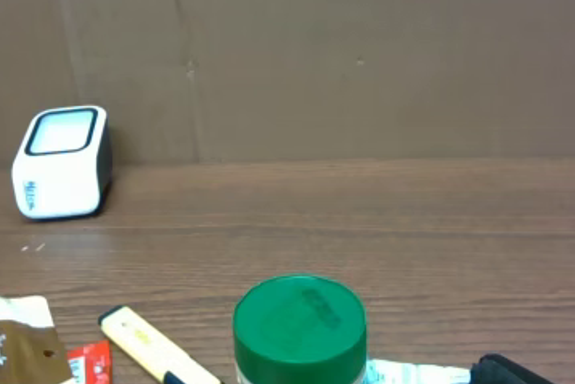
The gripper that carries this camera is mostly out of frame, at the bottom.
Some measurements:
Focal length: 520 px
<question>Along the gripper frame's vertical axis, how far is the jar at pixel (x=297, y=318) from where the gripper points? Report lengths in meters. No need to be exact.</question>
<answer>Down: 0.09 meters</answer>
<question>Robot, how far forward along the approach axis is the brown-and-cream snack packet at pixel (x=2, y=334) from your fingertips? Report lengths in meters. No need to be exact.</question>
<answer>0.21 meters</answer>
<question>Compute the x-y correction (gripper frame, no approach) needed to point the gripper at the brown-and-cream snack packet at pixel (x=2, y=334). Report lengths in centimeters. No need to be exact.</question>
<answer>Left: 15 centimeters, then down: 17 centimeters</answer>
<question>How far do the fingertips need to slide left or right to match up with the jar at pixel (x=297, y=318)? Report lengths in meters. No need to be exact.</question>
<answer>Right: 0.04 meters</answer>
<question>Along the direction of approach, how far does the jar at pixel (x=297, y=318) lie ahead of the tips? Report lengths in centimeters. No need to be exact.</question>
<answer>13 centimeters</answer>
